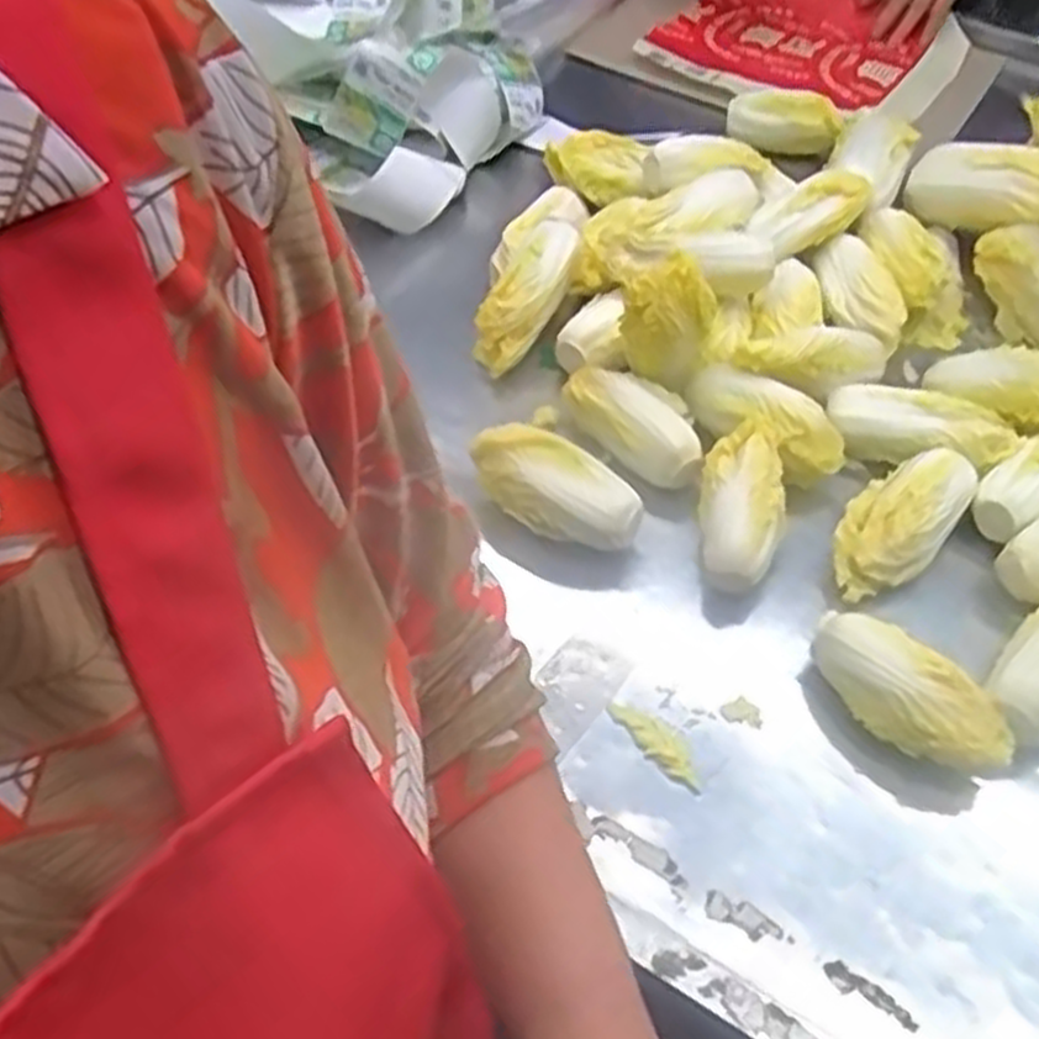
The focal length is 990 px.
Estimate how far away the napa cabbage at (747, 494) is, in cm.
62.1
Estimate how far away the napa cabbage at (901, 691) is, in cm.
54.7
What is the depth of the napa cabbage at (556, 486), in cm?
63.3
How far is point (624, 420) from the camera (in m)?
0.654
